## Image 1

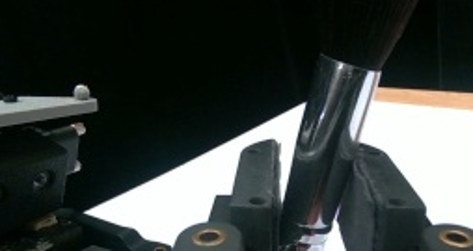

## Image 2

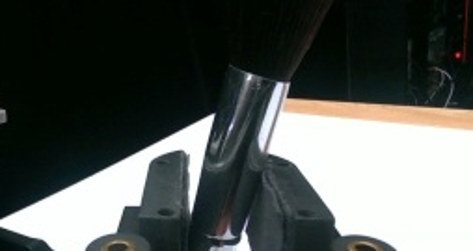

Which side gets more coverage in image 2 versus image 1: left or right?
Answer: Right.
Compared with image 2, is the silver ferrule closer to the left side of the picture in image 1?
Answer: No.
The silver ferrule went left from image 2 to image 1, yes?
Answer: No.
